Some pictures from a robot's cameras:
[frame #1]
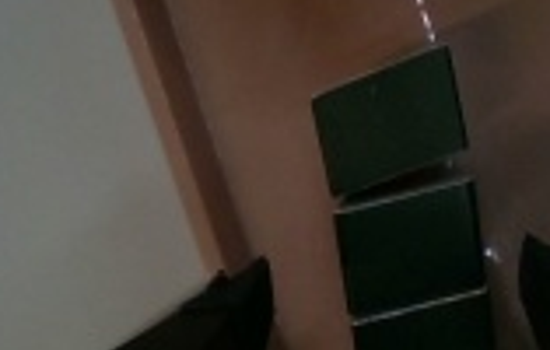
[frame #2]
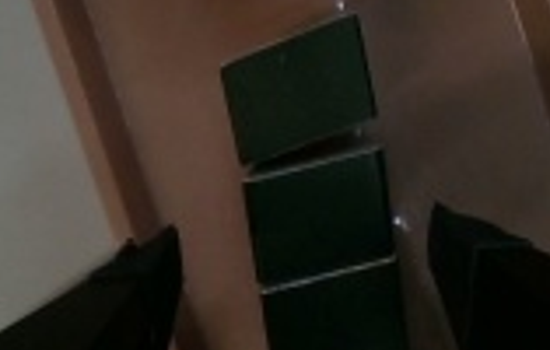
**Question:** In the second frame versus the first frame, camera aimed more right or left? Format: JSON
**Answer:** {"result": "right"}

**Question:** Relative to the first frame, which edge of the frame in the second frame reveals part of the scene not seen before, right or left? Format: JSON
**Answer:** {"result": "right"}

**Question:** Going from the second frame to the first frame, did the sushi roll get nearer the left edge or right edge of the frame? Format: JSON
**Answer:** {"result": "right edge"}

